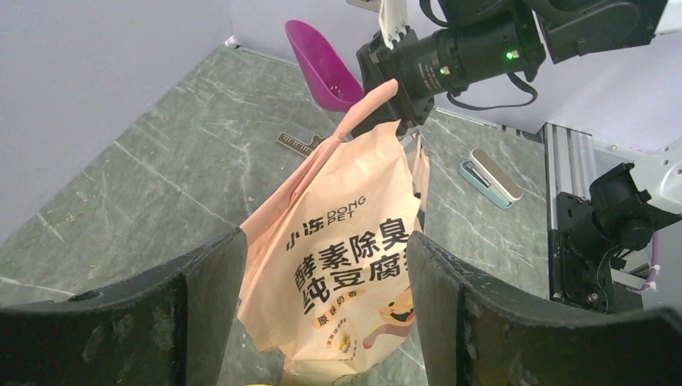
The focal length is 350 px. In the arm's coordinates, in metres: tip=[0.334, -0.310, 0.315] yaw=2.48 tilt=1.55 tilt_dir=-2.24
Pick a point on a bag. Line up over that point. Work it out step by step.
Bag: at (327, 311)
Where the gripper would land: (313, 341)
Error right in the picture ≈ 0.010 m
Error up in the picture ≈ 0.020 m
Picture right, in the arm's axes = (cos(yaw), sin(yaw)) = (cos(2.48), sin(2.48)) = (-0.789, 0.614)
Picture up, in the arm's axes = (-sin(yaw), cos(yaw)) = (-0.614, -0.789)
Move = error right · picture right + error up · picture up = 0.010 · (-0.789, 0.614) + 0.020 · (-0.614, -0.789) = (-0.020, -0.010) m
Target = tip + move = (0.334, -0.310) + (-0.020, -0.010) = (0.314, -0.320) m
Length of the move = √((-0.020)² + (-0.010)²) = 0.022 m
Already lined up (within 0.02 m)? 0.022 ≥ 0.02, so no
